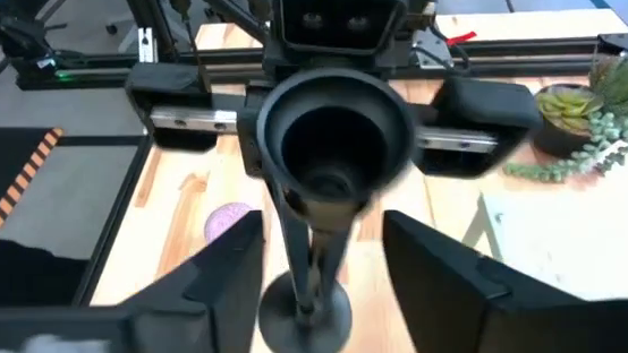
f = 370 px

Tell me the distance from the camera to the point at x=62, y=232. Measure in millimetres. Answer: 1399 millimeters
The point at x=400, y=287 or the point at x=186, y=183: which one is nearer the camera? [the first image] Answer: the point at x=400, y=287
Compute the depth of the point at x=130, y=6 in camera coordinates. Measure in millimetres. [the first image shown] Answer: 496 millimeters
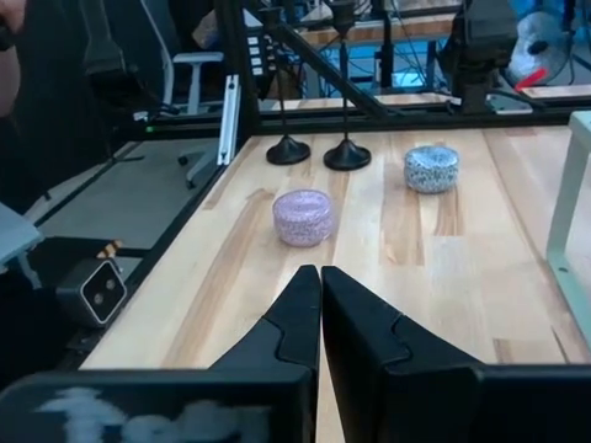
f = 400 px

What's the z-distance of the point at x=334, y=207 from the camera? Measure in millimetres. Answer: 479 millimeters
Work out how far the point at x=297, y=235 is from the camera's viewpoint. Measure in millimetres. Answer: 407 millimeters
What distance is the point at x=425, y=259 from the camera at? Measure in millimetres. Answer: 384 millimeters
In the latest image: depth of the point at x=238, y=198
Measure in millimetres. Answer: 523 millimeters
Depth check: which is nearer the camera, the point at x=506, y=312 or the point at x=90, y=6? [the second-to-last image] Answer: the point at x=506, y=312
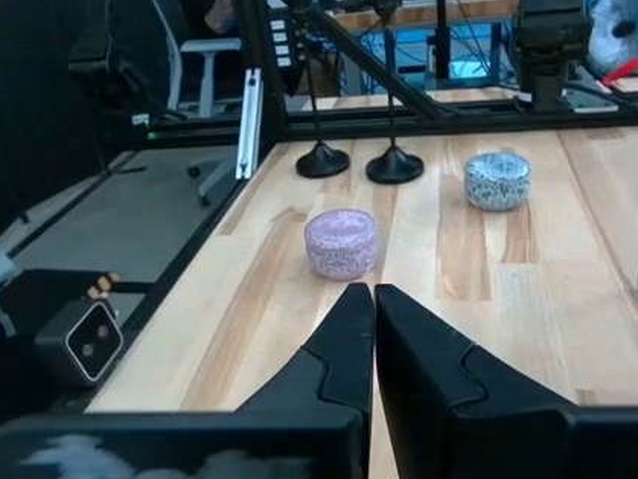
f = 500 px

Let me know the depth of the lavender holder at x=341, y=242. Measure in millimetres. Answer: 403 millimeters
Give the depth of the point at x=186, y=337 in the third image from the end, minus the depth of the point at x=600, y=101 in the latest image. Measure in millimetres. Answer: -566 millimeters
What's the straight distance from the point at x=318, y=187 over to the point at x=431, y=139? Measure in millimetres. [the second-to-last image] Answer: 211 millimeters
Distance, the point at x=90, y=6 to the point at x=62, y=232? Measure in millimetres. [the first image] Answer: 1941 millimeters
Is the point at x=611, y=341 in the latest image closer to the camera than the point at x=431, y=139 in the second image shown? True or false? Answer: true
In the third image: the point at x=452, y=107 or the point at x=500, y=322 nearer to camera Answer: the point at x=500, y=322
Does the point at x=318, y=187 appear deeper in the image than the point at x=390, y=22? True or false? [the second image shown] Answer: false
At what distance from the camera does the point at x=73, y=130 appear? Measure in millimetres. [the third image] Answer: 2822 millimeters
